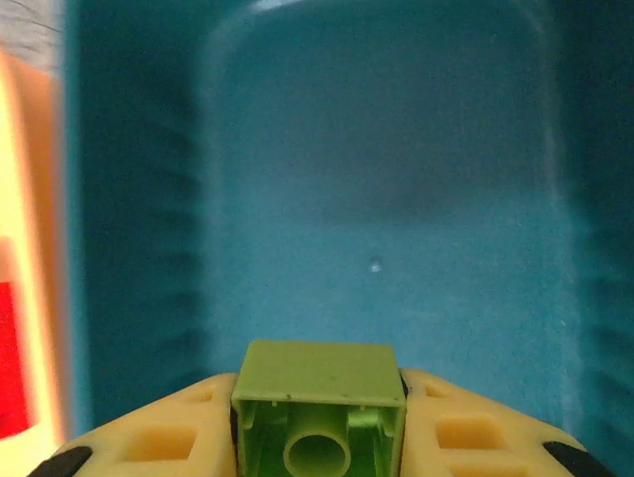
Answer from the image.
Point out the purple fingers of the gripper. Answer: The gripper's fingers are yellow, not purple.
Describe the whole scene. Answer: A gripper holds a green plastic block with a hollow, tube-like underside above a teal bin. The visible part of the bin's floor looks empty apart from a tiny pale spot. Along the left edge is part of a blurry orange container with something red in it.
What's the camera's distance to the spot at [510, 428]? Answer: 7.1 cm
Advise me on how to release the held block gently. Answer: Lower it close to the bin floor first.
